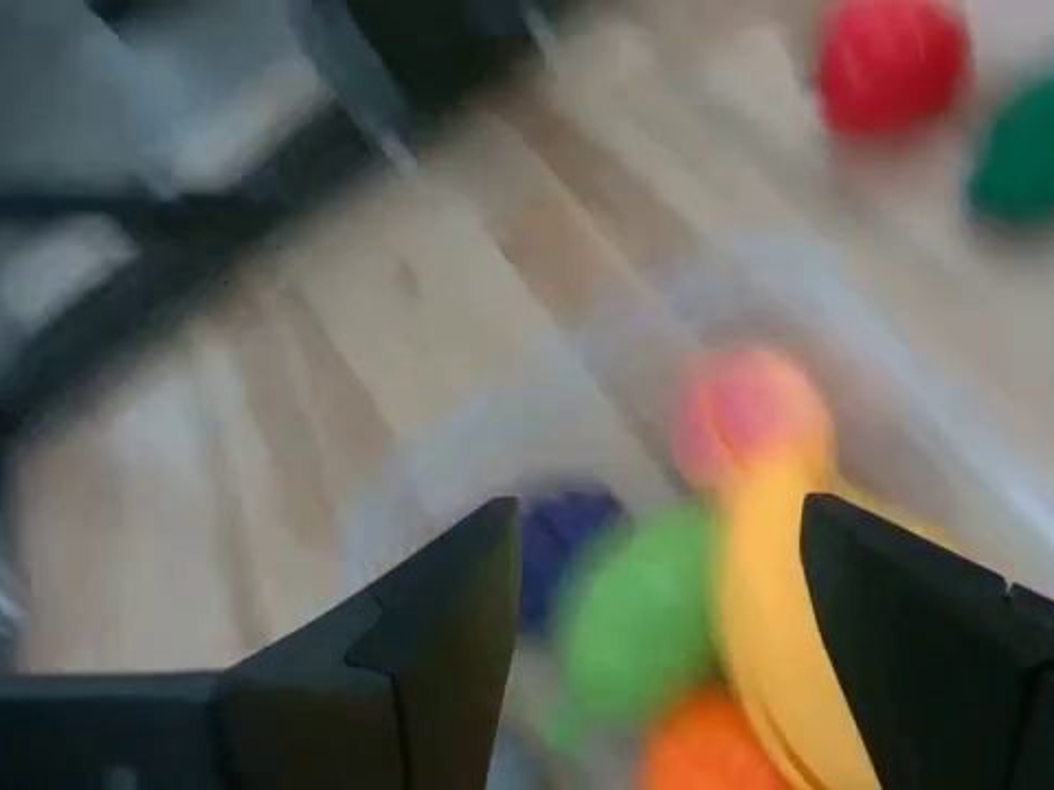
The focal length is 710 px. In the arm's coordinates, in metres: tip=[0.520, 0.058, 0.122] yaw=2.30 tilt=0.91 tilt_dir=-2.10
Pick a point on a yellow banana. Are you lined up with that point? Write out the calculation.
Yellow banana: pixel (765, 604)
Where the gripper would land if lowered straight down: (755, 617)
Offset right in the picture: about 0.003 m
Offset up in the picture: about 0.002 m
Picture right, in the arm's axes = (cos(yaw), sin(yaw)) = (cos(2.30), sin(2.30)) = (-0.666, 0.746)
Picture up, in the arm's axes = (-sin(yaw), cos(yaw)) = (-0.746, -0.666)
Move = offset right * picture right + offset up * picture up = 0.003 * (-0.666, 0.746) + 0.002 * (-0.746, -0.666) = (-0.003, 0.001) m
New position = tip + move = (0.520, 0.058) + (-0.003, 0.001) = (0.517, 0.059) m
Length of the move = sqrt((-0.003)^2 + 0.001^2) = 0.003 m
Lined up (within 0.02 m)? 0.003 < 0.02, so yes
